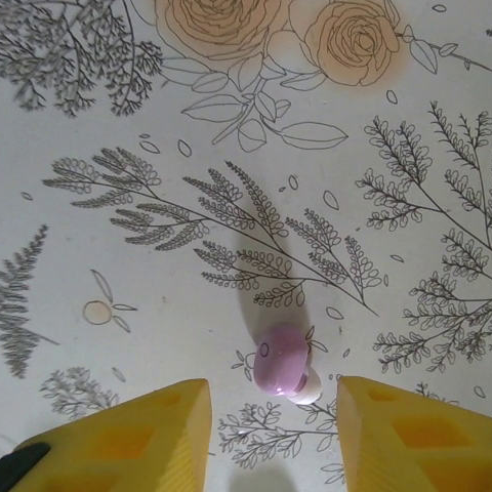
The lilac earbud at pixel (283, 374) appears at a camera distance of 0.12 meters.
